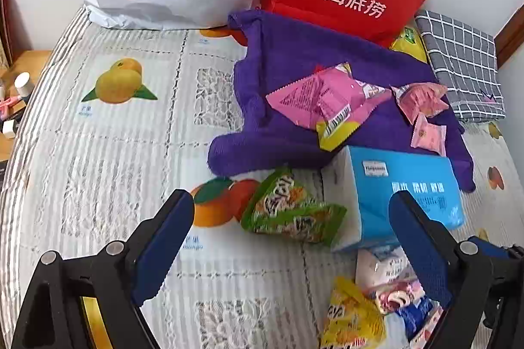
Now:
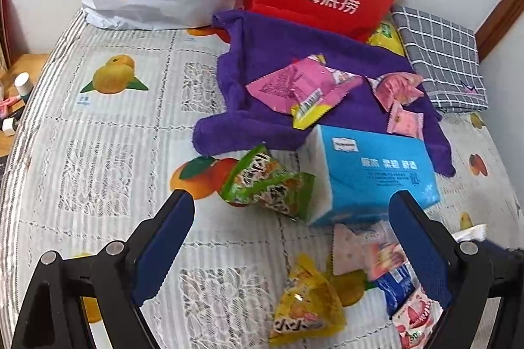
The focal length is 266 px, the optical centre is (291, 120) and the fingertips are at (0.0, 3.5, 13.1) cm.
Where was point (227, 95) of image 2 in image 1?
[245, 107]
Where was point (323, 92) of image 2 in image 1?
[352, 108]
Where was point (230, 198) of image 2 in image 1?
[251, 227]
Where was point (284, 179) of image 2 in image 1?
[312, 211]
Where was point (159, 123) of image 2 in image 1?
[169, 138]
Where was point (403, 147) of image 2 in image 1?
[431, 167]
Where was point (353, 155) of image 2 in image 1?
[384, 180]
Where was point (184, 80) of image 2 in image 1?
[197, 89]
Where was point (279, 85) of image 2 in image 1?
[303, 97]
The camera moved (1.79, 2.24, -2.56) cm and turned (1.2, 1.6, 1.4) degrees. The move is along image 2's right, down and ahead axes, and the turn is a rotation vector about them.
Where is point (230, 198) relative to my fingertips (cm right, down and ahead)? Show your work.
Same point in image 1: (251, 227)
Lens distortion: too large to triangulate
Depth ≈ 22.8 cm
Right of the camera ≈ -5.5 cm
Down from the camera ≈ 7.0 cm
From the fingertips = (right, down, depth) − fingertips = (-5.5, 7.0, 22.8) − (0.0, 3.5, 13.1) = (-5.5, 3.5, 9.7) cm
Would the fingertips close on that exact spot? no
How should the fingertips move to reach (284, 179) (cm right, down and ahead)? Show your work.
Same point in image 1: (312, 211)
Lens distortion: small
With the camera's turn undone = (312, 211) rotated by (-1.2, -1.6, -1.4) degrees = (307, 217)
Shift in y = 217 − 179 = 38 px
Pixels from centre = 217 − 120 = 97 px
Depth = (focal length × move down − pixels from centre × move ahead) ÷ shift = (266 × 2.24 − 97 × (-2.56)) ÷ 38 = (595.84 − (-248.32)) ÷ 38 = 844.16 ÷ 38 = 22.2 cm
Right of the camera = (x − centre x) × depth ÷ focal length = (284 − 291) × 22.2 ÷ 266 = -0.6 cm
Down from the camera = (y − centre y) × depth ÷ focal length = (179 − 120) × 22.2 ÷ 266 = 4.9 cm
From the fingertips = (right, down, depth) − fingertips = (-0.6, 4.9, 22.2) − (0.0, 3.5, 13.1) = (-0.6, 1.4, 9.1) cm
Would the fingertips close on that exact spot? no
